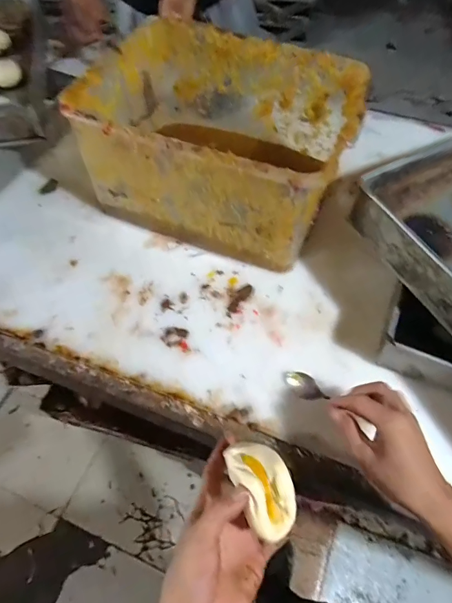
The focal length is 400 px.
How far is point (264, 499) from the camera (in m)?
0.310
